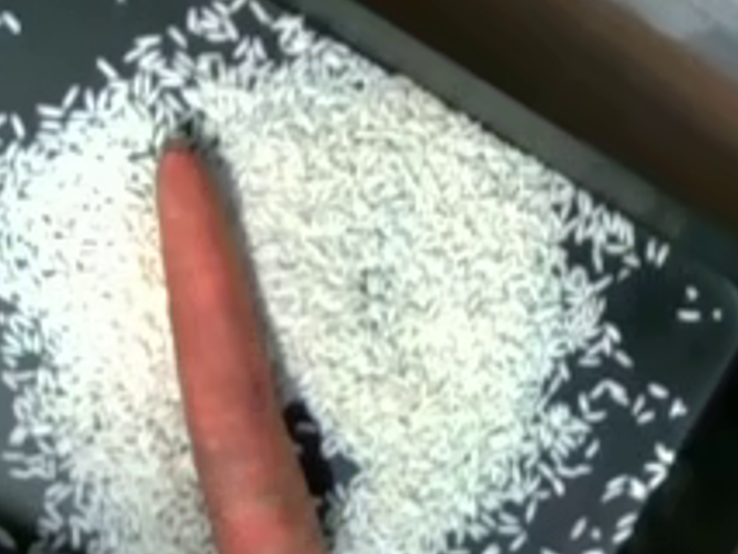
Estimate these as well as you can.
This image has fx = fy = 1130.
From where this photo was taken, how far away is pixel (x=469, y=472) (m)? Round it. Roughly 0.33 m.
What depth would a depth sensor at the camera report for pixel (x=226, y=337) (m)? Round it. Roughly 0.30 m.
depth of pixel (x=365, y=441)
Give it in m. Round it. Somewhere near 0.33 m.
